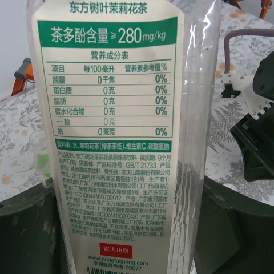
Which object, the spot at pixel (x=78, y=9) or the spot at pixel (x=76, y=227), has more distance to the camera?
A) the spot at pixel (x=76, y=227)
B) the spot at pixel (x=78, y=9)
A
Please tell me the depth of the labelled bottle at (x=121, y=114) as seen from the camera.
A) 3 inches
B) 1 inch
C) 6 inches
A
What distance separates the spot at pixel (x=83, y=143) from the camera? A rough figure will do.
3 inches
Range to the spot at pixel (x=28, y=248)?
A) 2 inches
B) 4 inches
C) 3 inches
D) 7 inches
C
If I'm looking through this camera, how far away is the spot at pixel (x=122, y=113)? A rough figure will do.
3 inches
